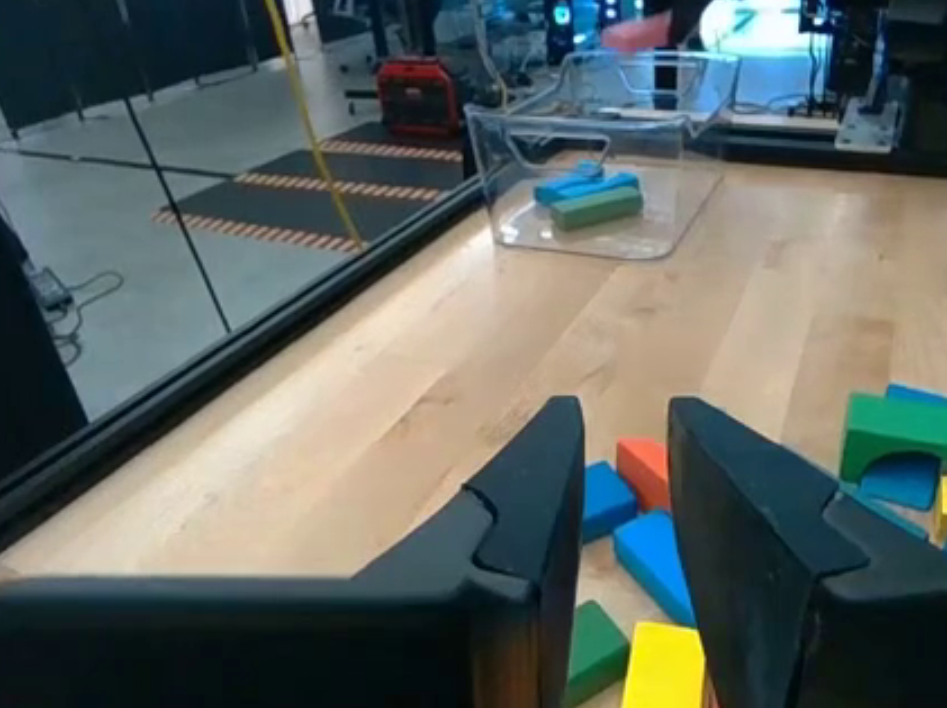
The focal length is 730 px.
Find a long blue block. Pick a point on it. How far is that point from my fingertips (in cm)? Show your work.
Where the fingertips would meet: pixel (620, 443), depth ≈ 11.0 cm
Long blue block: pixel (608, 502), depth ≈ 30.3 cm
Forward = object depth - fingertip depth = 30.3 - 11.0 = 19.3 cm
Right of the fingertips ≈ 1.3 cm
Down from the fingertips ≈ 5.9 cm
Distance = sqrt(forward^2 + right^2 + down^2) = sqrt(19.3^2 + 1.3^2 + 5.9^2) = 20.2 cm
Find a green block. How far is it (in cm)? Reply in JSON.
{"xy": [894, 428], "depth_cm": 31.1}
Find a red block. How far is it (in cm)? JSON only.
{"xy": [639, 450], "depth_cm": 31.0}
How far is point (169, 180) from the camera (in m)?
3.444
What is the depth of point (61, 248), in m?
2.855
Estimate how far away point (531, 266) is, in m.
0.538
